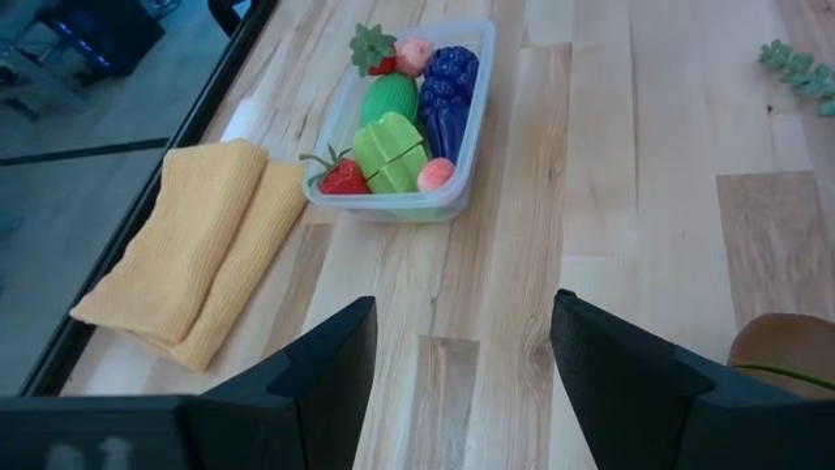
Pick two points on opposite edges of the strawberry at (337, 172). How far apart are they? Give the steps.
True size ≈ 3.7 cm
Edge pixels: (308, 183), (357, 166)
Size in pixels = √((357 - 308)² + (183 - 166)²) = 52 px
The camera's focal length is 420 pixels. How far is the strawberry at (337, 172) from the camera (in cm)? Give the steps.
Distance = focal length · true size / size in pixels = 420 · 3.7 / 52 = 29.9 cm
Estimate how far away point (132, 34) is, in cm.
284.6
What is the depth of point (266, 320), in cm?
32.0
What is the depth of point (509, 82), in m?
0.354
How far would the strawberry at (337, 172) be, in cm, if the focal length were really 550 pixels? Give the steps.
Distance = focal length · true size / size in pixels = 550 · 3.7 / 52 = 39.1 cm
